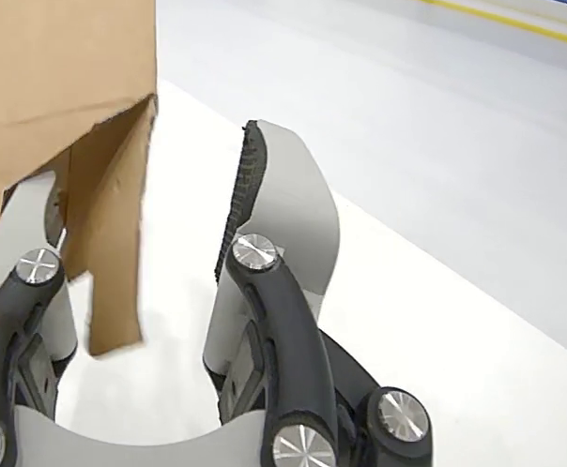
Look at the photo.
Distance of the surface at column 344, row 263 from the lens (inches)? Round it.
17 inches.
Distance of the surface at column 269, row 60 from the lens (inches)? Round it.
79 inches.
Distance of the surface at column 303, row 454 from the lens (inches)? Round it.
3 inches.
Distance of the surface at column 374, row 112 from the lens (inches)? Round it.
69 inches.
